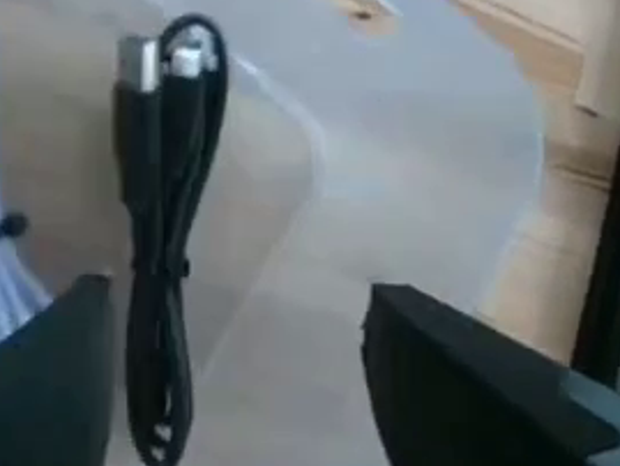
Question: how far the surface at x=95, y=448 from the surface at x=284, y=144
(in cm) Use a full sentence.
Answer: A straight line from the surface at x=95, y=448 to the surface at x=284, y=144 would be 16.5 cm long.

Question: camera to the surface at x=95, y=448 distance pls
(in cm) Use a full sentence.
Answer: The photo places the surface at x=95, y=448 at a depth of 9.0 cm.

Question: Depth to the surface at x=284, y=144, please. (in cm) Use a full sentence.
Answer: The distance from the camera to the surface at x=284, y=144 comes out to 24.4 cm.

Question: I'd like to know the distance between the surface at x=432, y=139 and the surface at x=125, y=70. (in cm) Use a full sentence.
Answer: The actual distance between the surface at x=432, y=139 and the surface at x=125, y=70 is close to 12.0 cm.

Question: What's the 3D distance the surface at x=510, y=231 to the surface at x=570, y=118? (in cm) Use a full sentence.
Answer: The Euclidean distance from the surface at x=510, y=231 to the surface at x=570, y=118 measures 5.1 cm.

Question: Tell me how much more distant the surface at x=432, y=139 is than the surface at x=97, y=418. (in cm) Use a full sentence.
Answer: Along the optical axis, the surface at x=432, y=139 lies beyond the surface at x=97, y=418 by 18.2 cm.

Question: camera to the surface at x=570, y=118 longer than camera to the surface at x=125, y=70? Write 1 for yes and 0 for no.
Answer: 1

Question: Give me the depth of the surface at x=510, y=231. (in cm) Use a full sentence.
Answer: The surface at x=510, y=231 is at a depth of 29.1 cm.

